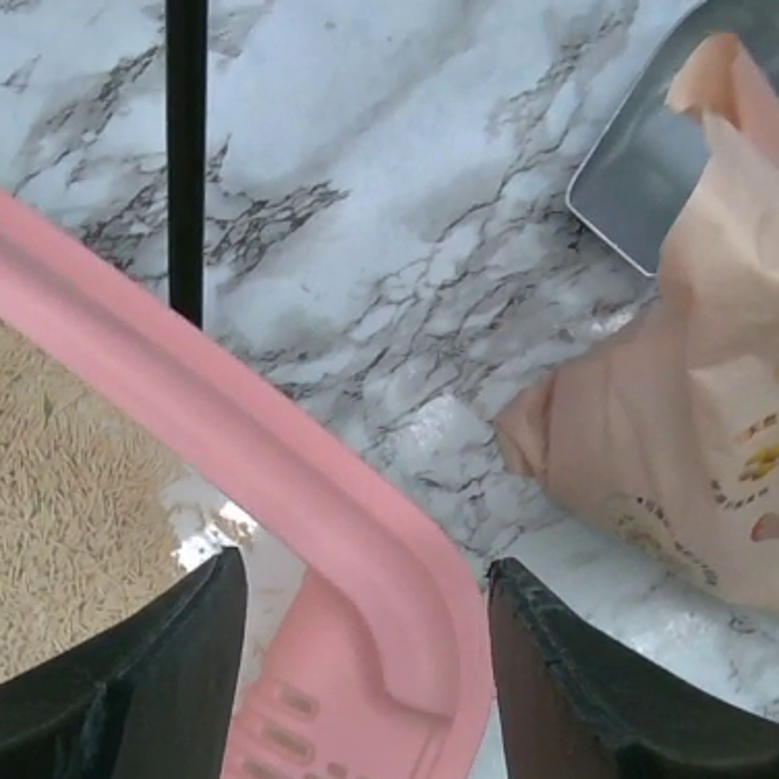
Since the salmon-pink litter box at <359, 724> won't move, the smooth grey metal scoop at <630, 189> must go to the left in the image to meet it.
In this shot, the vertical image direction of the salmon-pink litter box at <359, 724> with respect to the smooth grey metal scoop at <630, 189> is down.
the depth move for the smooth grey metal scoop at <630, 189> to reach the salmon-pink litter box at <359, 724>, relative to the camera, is closer
